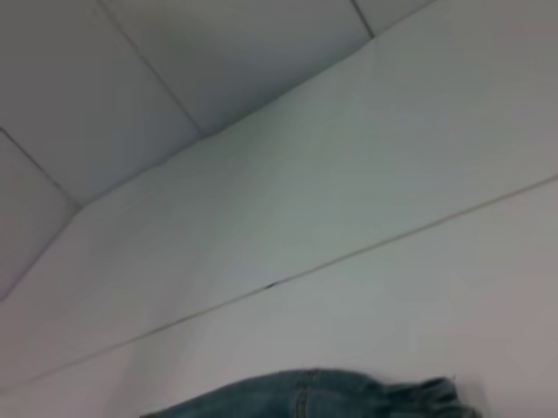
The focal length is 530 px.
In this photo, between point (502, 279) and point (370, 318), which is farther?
point (370, 318)

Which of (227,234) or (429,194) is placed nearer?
(429,194)

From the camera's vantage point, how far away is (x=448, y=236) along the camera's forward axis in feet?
1.295

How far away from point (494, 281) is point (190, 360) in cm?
26.8

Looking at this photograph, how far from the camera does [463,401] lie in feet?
0.922

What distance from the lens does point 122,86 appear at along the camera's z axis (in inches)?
41.12

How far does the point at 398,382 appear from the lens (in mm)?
314

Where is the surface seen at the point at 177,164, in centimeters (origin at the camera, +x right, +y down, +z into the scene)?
(-21.3, -9.3, 105.6)

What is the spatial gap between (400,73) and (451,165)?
293 mm

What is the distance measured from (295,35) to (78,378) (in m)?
0.651

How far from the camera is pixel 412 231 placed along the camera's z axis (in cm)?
42.6

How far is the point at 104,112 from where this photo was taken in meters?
1.085

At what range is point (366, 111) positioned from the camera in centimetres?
68.9

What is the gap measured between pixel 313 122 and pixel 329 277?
380 millimetres

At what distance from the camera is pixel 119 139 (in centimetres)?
111.7

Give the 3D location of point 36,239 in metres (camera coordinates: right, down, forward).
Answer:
(-0.522, 0.062, 1.123)

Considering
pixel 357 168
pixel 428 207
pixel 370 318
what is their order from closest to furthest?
pixel 370 318 → pixel 428 207 → pixel 357 168
